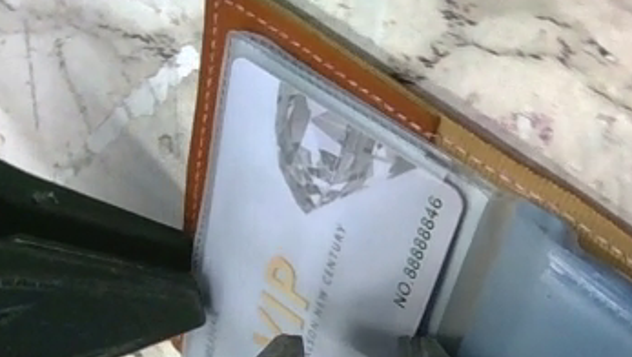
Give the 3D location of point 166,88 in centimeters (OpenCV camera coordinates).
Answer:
(-3.4, -2.1, 19.2)

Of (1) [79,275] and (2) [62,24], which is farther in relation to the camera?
(2) [62,24]

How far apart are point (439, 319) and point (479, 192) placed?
0.088 feet

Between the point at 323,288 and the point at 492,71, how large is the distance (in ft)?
0.186

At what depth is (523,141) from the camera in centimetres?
12.4

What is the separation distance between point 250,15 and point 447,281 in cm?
6.5

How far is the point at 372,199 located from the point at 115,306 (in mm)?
63

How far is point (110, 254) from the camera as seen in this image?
0.178 meters

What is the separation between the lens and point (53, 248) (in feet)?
0.539

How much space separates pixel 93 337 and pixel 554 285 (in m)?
0.102

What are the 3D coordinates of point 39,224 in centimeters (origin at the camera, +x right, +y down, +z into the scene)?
(-5.7, 1.0, 17.0)

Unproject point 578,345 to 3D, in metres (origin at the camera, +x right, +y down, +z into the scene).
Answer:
(0.042, 0.027, 0.121)

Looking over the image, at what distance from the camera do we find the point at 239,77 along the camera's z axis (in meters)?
0.158

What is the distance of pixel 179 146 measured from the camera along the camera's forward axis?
195 millimetres

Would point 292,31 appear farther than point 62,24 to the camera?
No

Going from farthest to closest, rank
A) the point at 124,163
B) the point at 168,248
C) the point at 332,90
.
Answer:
1. the point at 124,163
2. the point at 168,248
3. the point at 332,90

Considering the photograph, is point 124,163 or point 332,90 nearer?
point 332,90

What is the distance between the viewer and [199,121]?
181mm

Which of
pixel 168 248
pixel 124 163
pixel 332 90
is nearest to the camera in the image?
pixel 332 90

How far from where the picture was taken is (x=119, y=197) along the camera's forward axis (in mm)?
222

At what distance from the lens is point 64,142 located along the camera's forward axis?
23.7 cm

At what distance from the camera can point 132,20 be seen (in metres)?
0.195

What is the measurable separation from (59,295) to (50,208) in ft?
0.063
